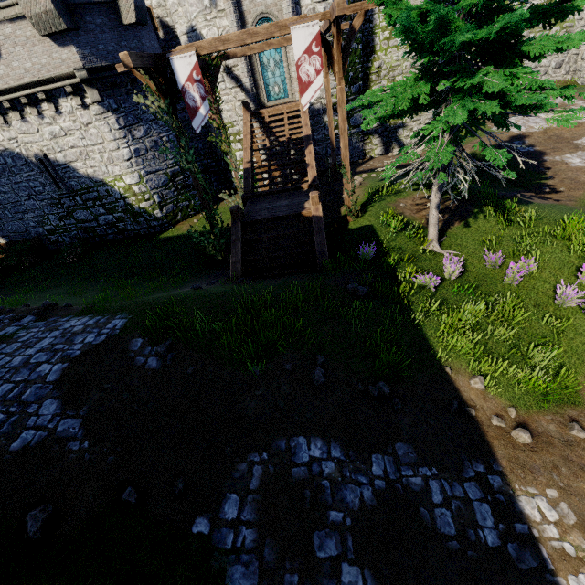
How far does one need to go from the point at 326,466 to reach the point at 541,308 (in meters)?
7.20

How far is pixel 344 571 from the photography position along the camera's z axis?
390 cm

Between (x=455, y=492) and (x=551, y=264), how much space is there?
7485mm

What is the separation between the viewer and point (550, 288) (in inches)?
320

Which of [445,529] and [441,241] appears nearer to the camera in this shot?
[445,529]

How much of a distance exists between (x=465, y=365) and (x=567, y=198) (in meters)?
11.2

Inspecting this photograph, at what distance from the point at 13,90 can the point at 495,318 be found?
22.4m

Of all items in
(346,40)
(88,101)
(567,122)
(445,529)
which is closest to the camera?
(445,529)

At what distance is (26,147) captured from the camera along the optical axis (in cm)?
1605

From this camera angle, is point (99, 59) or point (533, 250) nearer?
point (533, 250)

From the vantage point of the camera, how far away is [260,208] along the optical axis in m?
12.0

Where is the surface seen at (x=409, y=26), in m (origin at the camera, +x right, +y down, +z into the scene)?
(2.53, -5.73, 6.29)

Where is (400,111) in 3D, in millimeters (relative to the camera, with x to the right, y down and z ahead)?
(3246, -5410, 8766)

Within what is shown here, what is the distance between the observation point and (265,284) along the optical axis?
889 centimetres

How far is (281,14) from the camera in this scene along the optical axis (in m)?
15.5

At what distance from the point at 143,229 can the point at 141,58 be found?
12.2 meters

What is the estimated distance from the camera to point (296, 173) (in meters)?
13.5

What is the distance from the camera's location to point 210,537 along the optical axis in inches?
157

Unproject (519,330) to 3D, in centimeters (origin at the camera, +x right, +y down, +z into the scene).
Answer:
(572, 95, 736)

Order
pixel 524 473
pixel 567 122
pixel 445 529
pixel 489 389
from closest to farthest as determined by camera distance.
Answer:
1. pixel 445 529
2. pixel 524 473
3. pixel 489 389
4. pixel 567 122

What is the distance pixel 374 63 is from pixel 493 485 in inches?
905

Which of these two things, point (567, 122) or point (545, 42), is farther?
point (567, 122)

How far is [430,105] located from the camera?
901 centimetres
